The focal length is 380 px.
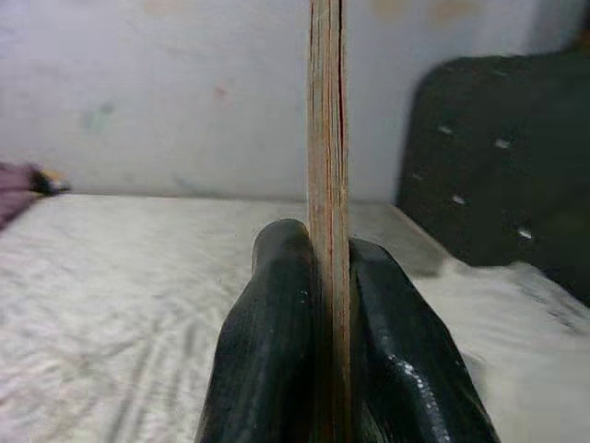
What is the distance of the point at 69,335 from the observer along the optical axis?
0.691 meters

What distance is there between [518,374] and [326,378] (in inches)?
21.33

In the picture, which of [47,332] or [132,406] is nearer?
[132,406]

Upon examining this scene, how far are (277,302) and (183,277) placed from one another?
0.890 m

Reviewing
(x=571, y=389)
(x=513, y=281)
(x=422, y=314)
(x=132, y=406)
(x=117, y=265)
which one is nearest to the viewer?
(x=422, y=314)

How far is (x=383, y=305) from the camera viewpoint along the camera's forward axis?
6.4cm

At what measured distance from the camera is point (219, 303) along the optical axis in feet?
2.690

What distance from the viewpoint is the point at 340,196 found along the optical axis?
0.080m

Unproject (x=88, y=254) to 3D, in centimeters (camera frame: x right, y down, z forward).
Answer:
(-54.1, 8.8, 97.2)

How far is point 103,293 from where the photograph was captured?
0.823 m

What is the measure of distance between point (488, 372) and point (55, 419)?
0.607 metres

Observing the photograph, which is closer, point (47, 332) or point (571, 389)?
point (571, 389)

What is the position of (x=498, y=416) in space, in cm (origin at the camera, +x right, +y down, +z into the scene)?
(25.3, 24.7, 47.3)

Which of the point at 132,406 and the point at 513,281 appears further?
the point at 513,281

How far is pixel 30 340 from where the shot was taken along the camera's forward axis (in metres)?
0.673

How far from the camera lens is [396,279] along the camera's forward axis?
0.071 meters

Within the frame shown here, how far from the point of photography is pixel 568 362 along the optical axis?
1.620ft

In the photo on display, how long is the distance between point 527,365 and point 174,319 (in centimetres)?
61.1

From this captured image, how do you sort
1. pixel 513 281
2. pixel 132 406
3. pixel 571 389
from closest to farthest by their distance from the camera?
pixel 571 389, pixel 132 406, pixel 513 281

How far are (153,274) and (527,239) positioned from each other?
870 millimetres

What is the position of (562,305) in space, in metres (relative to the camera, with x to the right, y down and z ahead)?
(0.427, 0.136, 0.604)

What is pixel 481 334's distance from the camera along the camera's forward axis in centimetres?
57.7

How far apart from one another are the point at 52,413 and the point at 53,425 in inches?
0.81
